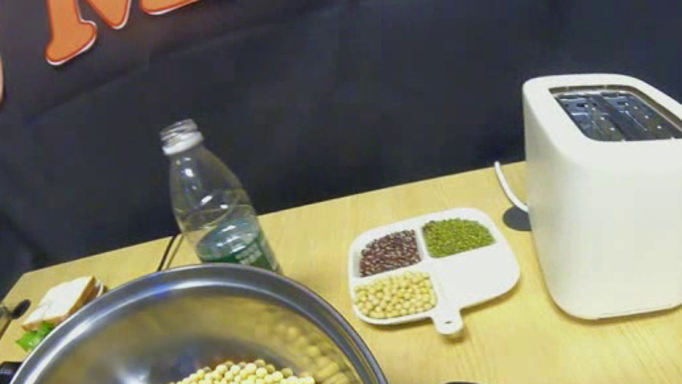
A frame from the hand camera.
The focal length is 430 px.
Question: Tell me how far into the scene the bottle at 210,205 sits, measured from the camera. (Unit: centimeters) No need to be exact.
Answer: Its depth is about 30 centimeters.

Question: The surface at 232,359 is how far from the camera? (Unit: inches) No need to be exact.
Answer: It's 9 inches away.

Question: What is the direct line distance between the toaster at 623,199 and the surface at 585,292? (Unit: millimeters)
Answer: ~85 millimeters

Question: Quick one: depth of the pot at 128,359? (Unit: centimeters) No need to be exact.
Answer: About 21 centimeters from the camera.

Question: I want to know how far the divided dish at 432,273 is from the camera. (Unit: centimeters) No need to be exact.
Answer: About 36 centimeters from the camera.

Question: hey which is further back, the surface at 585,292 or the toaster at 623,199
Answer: The surface at 585,292 is deeper.

